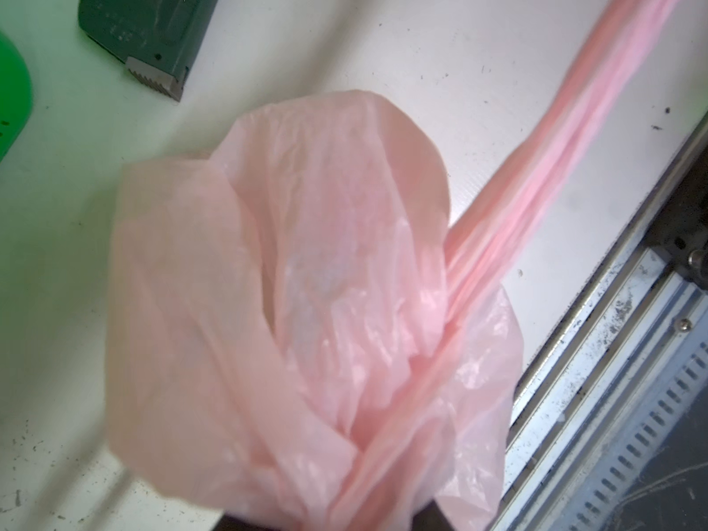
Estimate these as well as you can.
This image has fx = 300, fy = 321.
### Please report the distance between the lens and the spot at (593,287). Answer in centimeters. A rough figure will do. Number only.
25

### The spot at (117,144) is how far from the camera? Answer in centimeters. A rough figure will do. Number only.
18

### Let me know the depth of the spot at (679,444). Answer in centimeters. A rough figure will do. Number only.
27

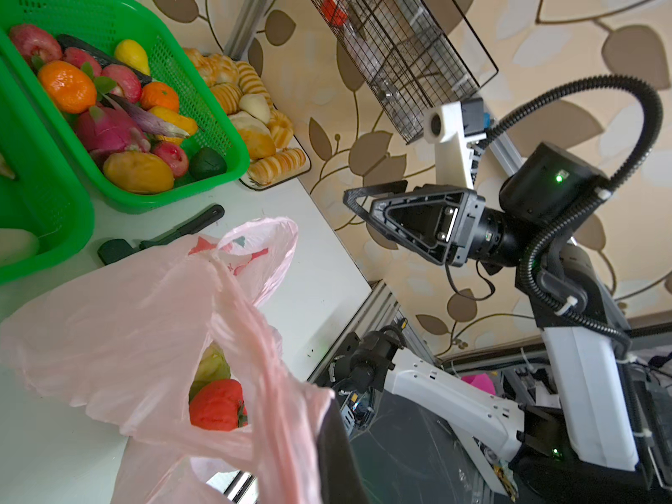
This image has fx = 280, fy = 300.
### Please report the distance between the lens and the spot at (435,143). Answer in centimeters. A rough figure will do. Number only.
29

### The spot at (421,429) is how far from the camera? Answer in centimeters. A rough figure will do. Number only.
69

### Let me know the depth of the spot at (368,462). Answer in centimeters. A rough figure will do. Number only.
55

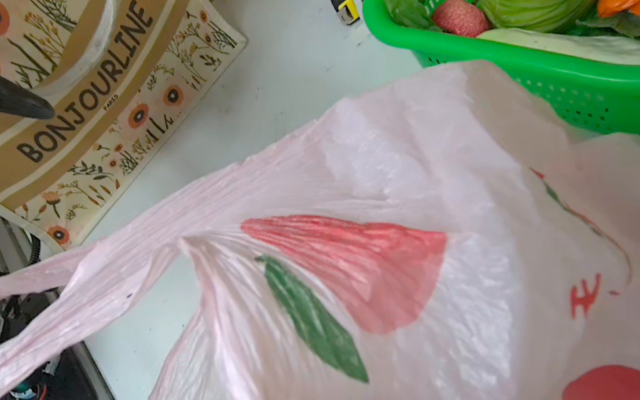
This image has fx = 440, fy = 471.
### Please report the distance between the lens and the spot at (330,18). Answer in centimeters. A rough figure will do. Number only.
55

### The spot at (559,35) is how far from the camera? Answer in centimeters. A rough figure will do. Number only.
34

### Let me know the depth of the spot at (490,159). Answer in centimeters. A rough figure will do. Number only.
15

